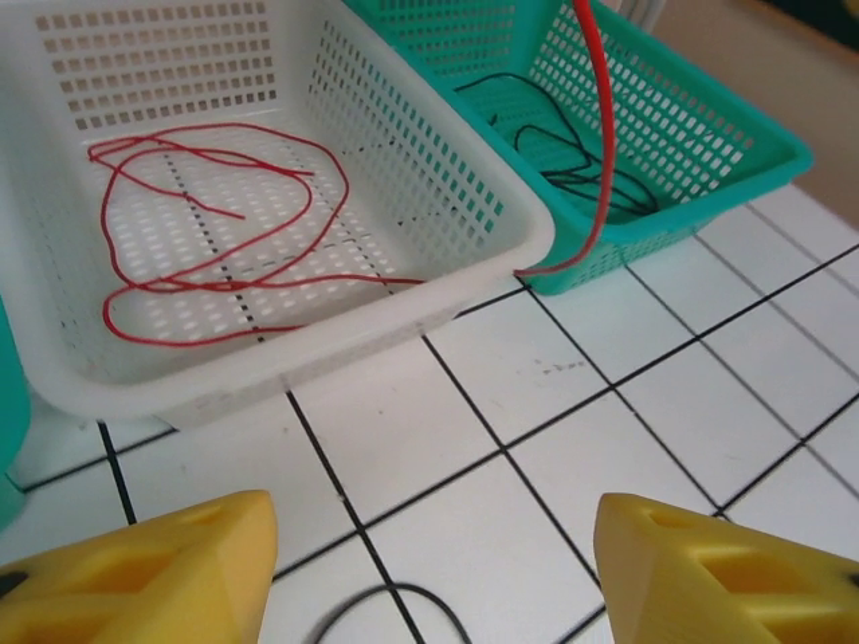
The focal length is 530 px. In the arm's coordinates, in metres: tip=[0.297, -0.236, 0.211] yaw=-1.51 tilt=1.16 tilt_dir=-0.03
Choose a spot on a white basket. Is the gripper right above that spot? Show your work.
White basket: at (436, 213)
Where the gripper would land: below the picture
Gap right in the picture: about 0.031 m
Gap up in the picture: about 0.266 m
Picture right, in the arm's axes = (cos(yaw), sin(yaw)) = (cos(-1.51), sin(-1.51)) = (0.061, -0.998)
Picture up, in the arm's axes = (-sin(yaw), cos(yaw)) = (0.998, 0.061)
Move = gap right * picture right + gap up * picture up = 0.031 * (0.061, -0.998) + 0.266 * (0.998, 0.061) = (0.267, -0.015) m
New position = tip + move = (0.297, -0.236) + (0.267, -0.015) = (0.564, -0.251) m
Distance to move = sqrt(0.267^2 + (-0.015)^2) = 0.267 m
Lined up (within 0.02 m)? 0.267 >= 0.02, so no
